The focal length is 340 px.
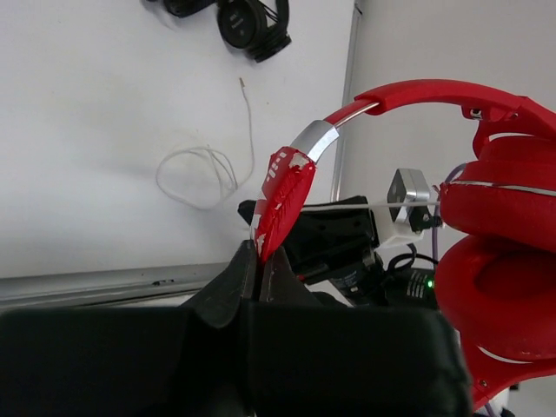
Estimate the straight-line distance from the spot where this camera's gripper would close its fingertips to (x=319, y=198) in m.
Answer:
0.642

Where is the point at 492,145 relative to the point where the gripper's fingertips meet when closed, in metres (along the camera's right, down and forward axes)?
(0.108, -0.048, 0.011)

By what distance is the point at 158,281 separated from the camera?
1.520 feet

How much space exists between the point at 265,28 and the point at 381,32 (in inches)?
20.64

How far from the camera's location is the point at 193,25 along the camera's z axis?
18.15 inches

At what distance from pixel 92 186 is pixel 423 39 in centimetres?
80.0

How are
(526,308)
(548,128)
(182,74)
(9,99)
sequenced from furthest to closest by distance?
(182,74) → (9,99) → (526,308) → (548,128)

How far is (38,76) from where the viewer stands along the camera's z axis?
327 millimetres

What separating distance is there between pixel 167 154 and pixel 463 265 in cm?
37.9

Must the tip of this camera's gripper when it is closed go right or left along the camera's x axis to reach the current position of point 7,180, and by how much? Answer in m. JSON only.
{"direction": "left", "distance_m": 0.248}

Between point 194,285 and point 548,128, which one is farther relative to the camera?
point 194,285

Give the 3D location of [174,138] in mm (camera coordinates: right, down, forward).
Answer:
(-139, -98, 457)

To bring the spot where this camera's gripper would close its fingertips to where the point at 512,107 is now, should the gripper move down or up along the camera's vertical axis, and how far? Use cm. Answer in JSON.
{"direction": "up", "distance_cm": 5.8}

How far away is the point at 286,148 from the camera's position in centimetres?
12.7

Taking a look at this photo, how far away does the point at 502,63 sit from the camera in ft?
2.302

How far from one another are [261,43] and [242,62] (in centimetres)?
5.3

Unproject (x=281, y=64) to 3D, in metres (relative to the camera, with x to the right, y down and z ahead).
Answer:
(0.005, -0.267, 0.619)

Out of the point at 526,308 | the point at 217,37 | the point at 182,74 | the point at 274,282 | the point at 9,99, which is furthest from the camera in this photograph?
the point at 217,37

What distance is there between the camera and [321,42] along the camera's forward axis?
28.33 inches

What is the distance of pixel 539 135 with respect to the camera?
0.465 ft

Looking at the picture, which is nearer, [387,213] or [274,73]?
[387,213]

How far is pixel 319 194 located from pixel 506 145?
2.054ft

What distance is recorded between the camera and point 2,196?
12.39 inches

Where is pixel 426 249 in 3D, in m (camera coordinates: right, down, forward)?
(0.335, 0.086, 0.769)

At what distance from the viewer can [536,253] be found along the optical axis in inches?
6.46

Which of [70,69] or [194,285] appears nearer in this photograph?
[70,69]

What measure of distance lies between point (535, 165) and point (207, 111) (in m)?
0.432
